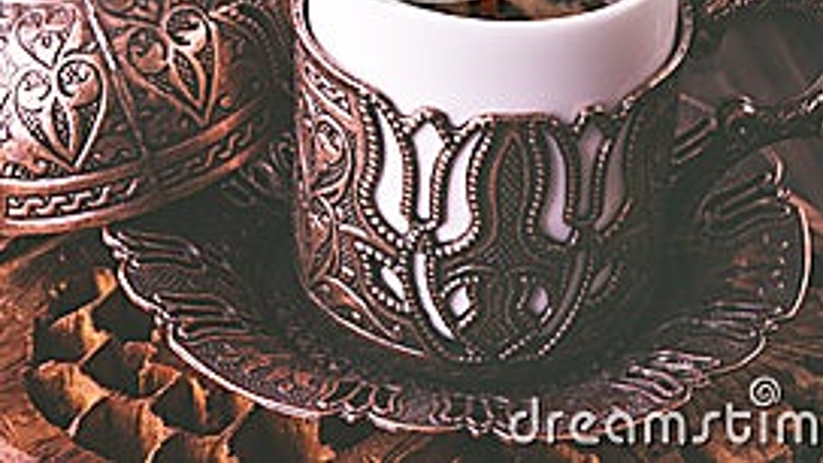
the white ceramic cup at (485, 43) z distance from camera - 25.9 inches
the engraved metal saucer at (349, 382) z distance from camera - 26.7 inches
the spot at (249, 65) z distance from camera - 28.5 inches
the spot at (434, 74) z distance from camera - 26.1 inches
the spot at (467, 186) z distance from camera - 26.3 inches
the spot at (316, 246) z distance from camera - 27.2 inches
